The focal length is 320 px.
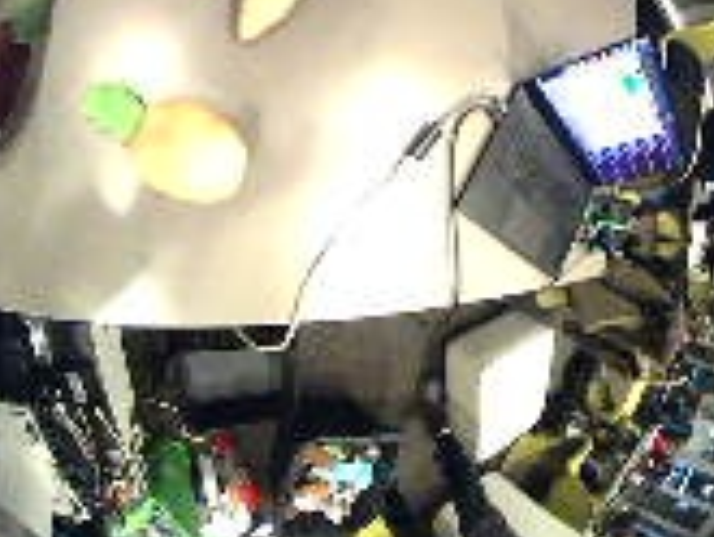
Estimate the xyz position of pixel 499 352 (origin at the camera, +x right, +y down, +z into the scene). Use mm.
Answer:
(572, 372, 1272)

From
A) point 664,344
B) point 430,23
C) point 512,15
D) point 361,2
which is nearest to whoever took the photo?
point 361,2

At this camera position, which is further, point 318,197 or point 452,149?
point 452,149

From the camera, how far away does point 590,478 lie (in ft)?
8.379

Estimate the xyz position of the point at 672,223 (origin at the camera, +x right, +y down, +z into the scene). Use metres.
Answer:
(2.949, -0.286, 2.137)

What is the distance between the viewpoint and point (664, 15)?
127.7 cm

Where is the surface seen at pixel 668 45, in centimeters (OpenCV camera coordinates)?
(171.3, -120.6, 98.0)

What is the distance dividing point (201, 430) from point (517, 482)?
2.584 metres

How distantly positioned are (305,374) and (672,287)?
1648 mm

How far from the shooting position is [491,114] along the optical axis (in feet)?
1.445

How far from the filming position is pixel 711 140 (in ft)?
2.437

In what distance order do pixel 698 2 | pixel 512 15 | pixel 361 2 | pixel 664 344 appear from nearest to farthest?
pixel 361 2, pixel 512 15, pixel 664 344, pixel 698 2

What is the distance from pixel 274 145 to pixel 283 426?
1225 millimetres

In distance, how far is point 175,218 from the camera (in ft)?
1.093

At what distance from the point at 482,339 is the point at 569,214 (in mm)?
902

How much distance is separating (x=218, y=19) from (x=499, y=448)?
182.1 cm

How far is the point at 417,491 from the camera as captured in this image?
5.834 feet

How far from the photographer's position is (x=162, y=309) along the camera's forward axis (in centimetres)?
35.4

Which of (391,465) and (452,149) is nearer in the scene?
(452,149)

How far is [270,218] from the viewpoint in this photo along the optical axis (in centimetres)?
37.4

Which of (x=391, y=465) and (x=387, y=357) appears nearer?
(x=391, y=465)

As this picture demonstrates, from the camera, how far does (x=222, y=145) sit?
0.860 feet

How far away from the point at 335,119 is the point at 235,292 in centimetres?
23.2
